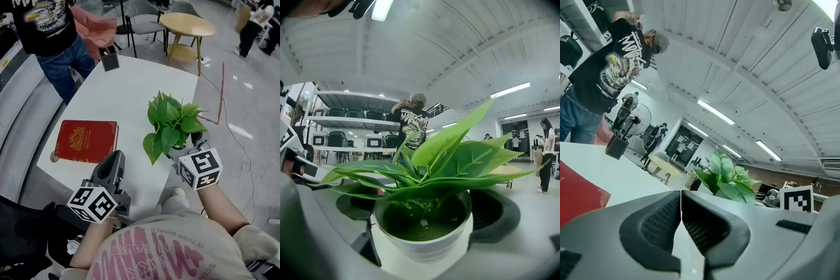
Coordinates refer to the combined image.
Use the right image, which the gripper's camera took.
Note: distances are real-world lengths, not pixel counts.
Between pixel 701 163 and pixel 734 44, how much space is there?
13.214 feet

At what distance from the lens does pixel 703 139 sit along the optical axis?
4641 mm

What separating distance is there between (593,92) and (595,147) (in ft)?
1.172

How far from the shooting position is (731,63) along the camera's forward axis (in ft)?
6.004

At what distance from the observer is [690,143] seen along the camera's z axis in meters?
4.448

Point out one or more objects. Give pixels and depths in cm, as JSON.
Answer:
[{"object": "plant", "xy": [726, 178], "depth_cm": 24.8}]

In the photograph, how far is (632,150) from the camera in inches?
66.71

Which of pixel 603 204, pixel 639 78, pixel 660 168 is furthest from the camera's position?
pixel 639 78

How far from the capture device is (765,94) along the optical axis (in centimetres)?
197.8

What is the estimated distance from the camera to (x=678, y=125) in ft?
14.278

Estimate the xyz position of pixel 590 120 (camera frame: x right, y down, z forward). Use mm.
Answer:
(-751, -135, 499)

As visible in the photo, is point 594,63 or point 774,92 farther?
point 774,92

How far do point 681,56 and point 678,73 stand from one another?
0.730 metres

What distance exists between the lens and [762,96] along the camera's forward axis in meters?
2.044

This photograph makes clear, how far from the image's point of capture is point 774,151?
395.4 centimetres

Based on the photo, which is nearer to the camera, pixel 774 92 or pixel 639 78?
pixel 774 92

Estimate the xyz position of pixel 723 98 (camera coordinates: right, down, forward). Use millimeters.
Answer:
(733, -1231, 3111)

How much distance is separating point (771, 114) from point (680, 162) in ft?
11.691
